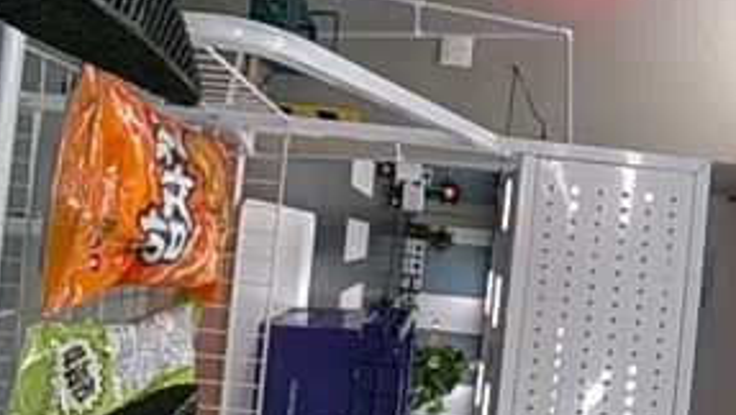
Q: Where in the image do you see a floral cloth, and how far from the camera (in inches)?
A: I don't see a floral cloth.
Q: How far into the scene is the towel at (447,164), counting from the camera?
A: I can't tell, because I don't see any towel.
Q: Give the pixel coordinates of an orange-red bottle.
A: The camera can't see the orange-red bottle from here.
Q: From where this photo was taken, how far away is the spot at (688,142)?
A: The depth is 80.4 inches.
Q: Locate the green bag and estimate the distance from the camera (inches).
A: (93,367), 15.3 inches
